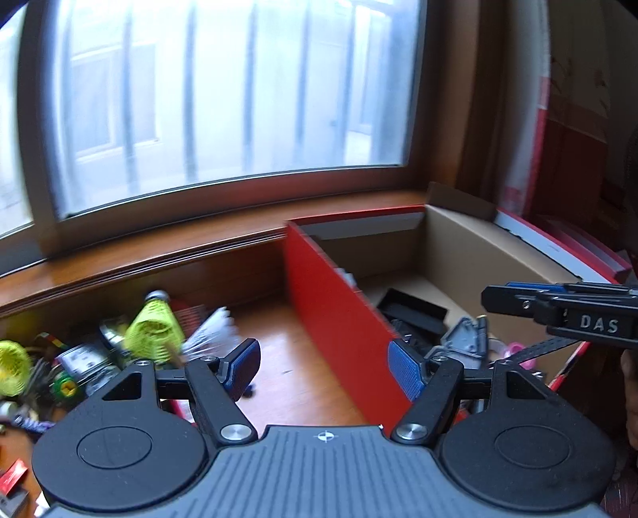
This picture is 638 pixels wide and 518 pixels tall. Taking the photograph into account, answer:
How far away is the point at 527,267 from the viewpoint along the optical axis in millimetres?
312

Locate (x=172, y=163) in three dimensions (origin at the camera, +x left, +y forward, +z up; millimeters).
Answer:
(282, 473, 203)

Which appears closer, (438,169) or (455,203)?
(455,203)

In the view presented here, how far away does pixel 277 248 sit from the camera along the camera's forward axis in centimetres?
38.7

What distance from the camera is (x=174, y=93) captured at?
1.332ft

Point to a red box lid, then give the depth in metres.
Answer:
[564,250], 0.435 metres

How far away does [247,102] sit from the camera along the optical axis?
0.491 meters

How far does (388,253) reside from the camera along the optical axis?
46.5 cm

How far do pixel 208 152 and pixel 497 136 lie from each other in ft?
1.995

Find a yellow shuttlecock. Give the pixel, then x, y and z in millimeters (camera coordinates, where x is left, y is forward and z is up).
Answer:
[154, 327], at (178, 270, -57)

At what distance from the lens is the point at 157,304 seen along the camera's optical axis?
0.949ft

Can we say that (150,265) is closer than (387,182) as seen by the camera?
Yes

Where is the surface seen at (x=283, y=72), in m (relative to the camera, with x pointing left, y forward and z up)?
(0.083, 0.492, 0.397)

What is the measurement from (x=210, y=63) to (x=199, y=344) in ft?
1.548

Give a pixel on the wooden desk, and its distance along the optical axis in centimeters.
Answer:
[295,383], 30.1 centimeters

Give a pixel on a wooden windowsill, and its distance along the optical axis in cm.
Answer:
(160, 255), 31.6 cm

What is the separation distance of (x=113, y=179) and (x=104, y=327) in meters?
0.312

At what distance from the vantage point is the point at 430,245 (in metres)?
0.466

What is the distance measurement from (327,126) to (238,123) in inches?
8.00

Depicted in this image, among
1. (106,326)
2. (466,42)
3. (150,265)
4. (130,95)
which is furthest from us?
(466,42)

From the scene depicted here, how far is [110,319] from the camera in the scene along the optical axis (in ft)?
0.909

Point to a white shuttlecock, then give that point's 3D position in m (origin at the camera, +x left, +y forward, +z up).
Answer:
(211, 335), at (0.116, 0.286, -0.064)
